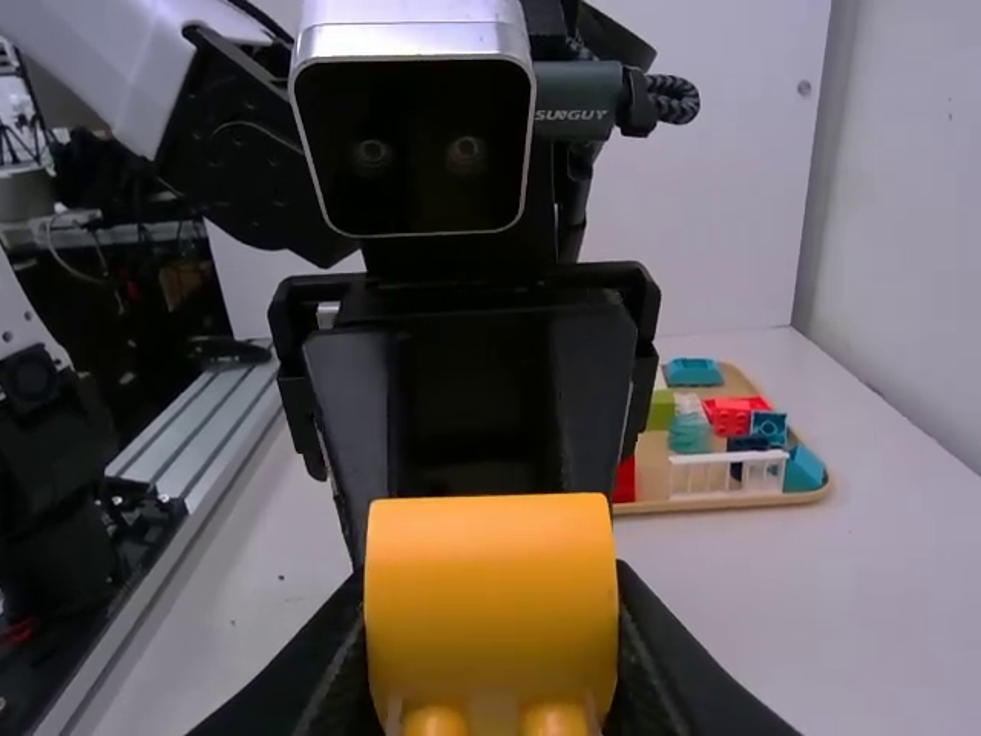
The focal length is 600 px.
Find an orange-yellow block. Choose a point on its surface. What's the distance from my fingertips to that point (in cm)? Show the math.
Where the fingertips would meet: pixel (496, 595), depth ≈ 9.5 cm
Orange-yellow block: pixel (491, 589), depth ≈ 7.6 cm
Ahead = object depth - fingertip depth = 7.6 - 9.5 = -1.9 cm
Right of the fingertips ≈ -0.1 cm
Down from the fingertips ≈ -0.8 cm
Distance = sqrt(ahead^2 + right^2 + down^2) = sqrt((-1.9)^2 + (-0.1)^2 + (-0.8)^2) = 2.1 cm
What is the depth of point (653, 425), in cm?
60.5
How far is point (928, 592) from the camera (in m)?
0.403
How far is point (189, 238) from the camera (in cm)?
162.5
